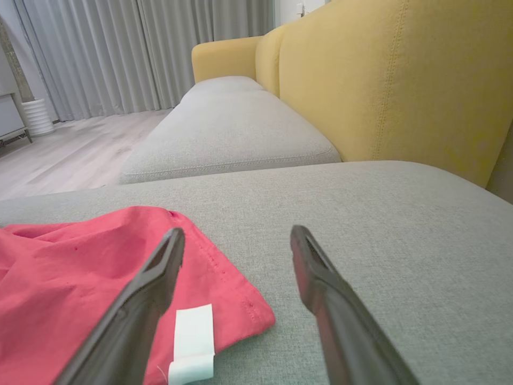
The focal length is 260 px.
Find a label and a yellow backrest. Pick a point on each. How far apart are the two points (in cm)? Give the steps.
Label: pixel (193, 331), depth ≈ 16.6 cm
Yellow backrest: pixel (404, 80), depth ≈ 47.1 cm
Offset in the image plane ≈ 46.4 cm
Depth offset = 47.1 - 16.6 = 30.5 cm
Total distance = √(offset in the image plane² + depth offset²) = √(46.4² + 30.5²) = 55.5 cm
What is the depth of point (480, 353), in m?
0.158
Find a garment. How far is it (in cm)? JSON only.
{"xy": [25, 278], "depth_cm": 19.4}
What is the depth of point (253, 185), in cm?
38.1
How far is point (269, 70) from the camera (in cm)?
163.9
